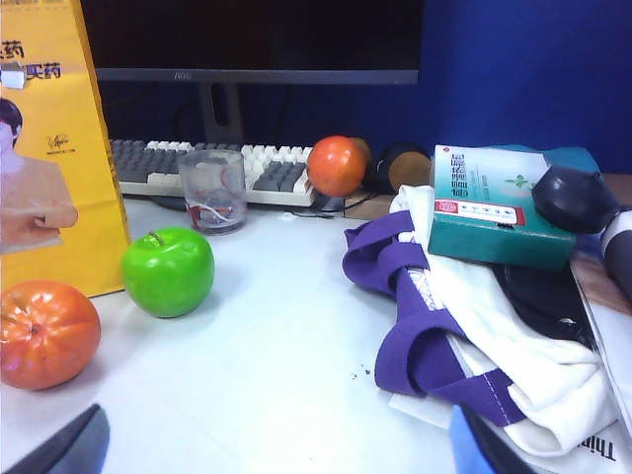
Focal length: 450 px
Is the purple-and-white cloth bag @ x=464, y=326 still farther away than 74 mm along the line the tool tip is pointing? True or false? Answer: true
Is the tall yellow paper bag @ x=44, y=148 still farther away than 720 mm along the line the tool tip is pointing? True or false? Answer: false
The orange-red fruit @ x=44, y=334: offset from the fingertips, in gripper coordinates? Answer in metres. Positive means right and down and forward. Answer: -0.181, 0.134, 0.159
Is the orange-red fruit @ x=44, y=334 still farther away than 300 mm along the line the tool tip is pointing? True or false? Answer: false
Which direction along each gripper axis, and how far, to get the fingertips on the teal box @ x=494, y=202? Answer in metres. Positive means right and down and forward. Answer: 0.147, 0.092, 0.276
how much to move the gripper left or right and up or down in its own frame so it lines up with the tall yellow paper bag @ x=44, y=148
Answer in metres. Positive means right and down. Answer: -0.231, 0.055
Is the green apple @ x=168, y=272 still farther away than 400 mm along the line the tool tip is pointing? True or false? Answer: false
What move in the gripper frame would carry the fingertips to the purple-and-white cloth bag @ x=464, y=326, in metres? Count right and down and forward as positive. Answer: 0.103, 0.132, 0.170
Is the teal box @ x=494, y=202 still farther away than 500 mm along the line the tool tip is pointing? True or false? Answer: false
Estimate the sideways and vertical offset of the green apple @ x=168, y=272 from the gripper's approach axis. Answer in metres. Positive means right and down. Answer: -0.124, 0.141
